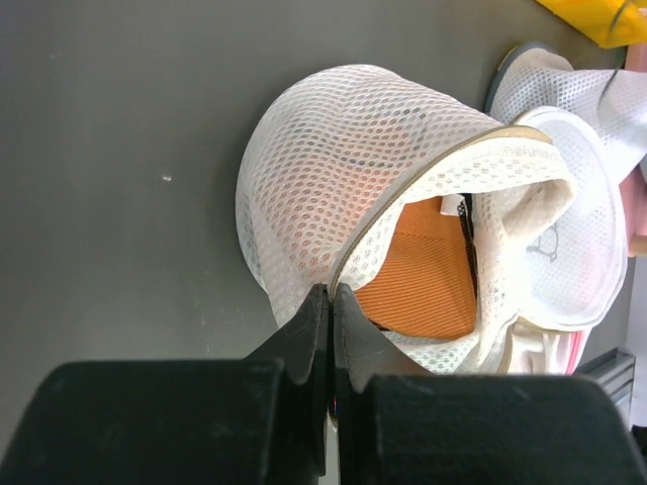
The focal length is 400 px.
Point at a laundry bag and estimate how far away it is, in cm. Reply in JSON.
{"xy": [354, 151], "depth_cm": 16.9}
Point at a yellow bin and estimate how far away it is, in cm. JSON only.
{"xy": [591, 17], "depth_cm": 40.3}
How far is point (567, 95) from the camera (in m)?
0.321
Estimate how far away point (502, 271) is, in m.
0.216
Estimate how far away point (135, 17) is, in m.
0.177
